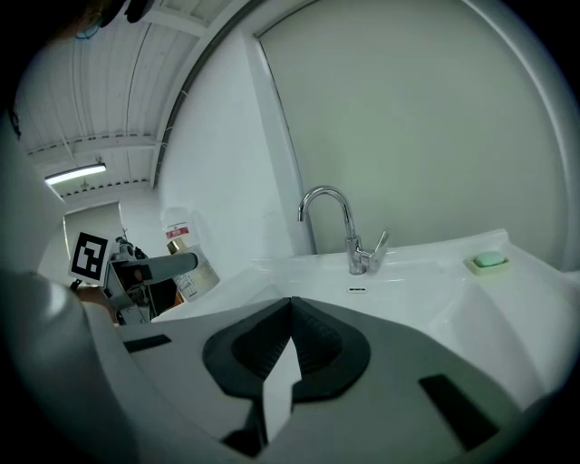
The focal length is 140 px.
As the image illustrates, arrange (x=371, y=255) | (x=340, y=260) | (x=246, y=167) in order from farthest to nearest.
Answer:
1. (x=246, y=167)
2. (x=340, y=260)
3. (x=371, y=255)

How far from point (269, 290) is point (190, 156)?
1320 millimetres

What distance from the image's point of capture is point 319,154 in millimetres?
555

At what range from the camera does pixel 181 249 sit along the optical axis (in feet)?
0.599

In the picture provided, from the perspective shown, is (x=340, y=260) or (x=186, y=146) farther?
(x=186, y=146)

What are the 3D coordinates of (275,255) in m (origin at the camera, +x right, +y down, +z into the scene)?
(-0.069, 0.113, 0.619)

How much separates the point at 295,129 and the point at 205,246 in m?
1.149

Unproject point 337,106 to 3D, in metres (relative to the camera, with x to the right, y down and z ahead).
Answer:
(0.202, -0.540, 0.456)

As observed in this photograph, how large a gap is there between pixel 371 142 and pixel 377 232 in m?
0.354

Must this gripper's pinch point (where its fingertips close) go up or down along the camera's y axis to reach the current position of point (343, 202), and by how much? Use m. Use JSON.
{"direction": "up", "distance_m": 0.126}

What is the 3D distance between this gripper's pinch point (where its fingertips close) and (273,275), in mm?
460

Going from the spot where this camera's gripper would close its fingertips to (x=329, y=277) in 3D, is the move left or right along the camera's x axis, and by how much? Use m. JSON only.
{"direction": "right", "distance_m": 0.128}

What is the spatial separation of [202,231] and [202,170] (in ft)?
1.654

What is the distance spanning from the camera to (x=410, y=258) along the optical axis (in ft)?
1.047

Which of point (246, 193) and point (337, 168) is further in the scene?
point (246, 193)

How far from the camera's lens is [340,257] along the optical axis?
438 mm

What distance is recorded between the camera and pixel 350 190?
520mm

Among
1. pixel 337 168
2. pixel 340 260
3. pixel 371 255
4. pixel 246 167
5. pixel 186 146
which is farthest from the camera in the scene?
pixel 186 146

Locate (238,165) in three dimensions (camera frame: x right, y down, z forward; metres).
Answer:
(-0.266, -0.333, 0.635)

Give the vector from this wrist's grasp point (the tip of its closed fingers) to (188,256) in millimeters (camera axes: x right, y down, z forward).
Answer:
(-138, -16, 58)

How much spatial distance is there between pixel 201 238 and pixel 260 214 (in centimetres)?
84.7

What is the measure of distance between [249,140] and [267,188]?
0.863 feet

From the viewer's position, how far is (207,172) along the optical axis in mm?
833

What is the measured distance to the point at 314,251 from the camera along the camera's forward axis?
2.182ft

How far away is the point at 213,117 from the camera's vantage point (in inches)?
27.32

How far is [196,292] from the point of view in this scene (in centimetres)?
17.3

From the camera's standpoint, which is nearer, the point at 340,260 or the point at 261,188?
the point at 340,260
